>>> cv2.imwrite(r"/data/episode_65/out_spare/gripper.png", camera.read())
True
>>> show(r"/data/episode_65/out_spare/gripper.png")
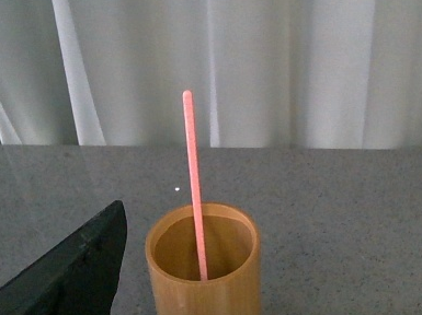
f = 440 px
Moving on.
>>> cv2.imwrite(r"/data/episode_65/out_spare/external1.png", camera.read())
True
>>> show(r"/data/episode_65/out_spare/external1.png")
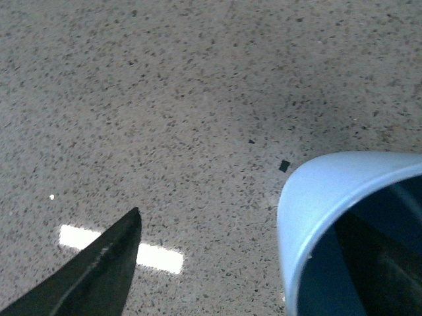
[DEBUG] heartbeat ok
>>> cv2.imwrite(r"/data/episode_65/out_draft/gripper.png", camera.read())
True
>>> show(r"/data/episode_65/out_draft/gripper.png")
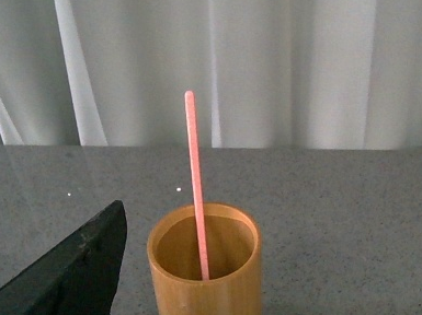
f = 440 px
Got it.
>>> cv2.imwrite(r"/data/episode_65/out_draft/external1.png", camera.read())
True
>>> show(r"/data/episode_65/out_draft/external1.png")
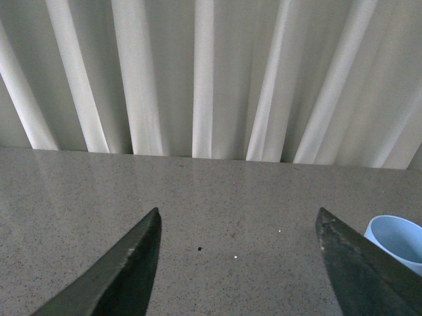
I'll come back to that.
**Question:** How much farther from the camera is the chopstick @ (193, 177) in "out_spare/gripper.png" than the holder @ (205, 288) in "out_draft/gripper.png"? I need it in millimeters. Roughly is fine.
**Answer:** 53

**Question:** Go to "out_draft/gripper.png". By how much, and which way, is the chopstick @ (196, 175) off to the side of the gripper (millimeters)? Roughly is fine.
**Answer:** left: 59

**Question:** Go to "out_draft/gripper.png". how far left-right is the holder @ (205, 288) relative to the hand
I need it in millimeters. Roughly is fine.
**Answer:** left: 44

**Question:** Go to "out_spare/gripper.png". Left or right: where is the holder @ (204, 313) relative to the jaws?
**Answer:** left

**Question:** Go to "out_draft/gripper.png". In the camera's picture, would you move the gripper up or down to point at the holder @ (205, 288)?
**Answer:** down

